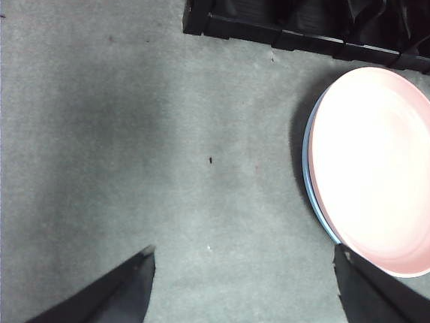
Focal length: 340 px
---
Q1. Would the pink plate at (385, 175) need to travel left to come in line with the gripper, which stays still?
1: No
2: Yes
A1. 2

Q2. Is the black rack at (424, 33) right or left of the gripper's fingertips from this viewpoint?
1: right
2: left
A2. 1

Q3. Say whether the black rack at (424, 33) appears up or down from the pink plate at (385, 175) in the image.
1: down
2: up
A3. 2

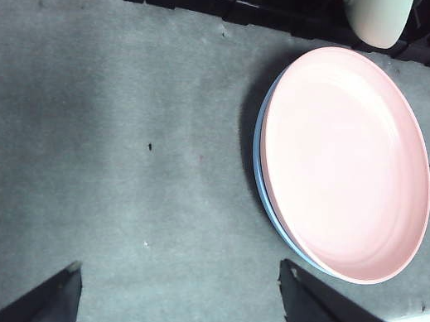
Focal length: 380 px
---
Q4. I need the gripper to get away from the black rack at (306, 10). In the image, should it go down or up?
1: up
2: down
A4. 2

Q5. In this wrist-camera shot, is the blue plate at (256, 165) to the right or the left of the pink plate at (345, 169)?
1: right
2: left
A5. 2

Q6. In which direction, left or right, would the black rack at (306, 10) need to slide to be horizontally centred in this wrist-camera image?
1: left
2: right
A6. 1

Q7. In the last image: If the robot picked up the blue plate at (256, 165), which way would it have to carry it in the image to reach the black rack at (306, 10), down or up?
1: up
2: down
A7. 1

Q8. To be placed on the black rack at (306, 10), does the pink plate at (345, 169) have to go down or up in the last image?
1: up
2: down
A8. 1

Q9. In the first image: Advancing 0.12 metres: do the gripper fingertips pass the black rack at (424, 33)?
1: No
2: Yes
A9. 1

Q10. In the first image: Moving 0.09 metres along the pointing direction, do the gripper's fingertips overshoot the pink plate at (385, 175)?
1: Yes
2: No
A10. 2

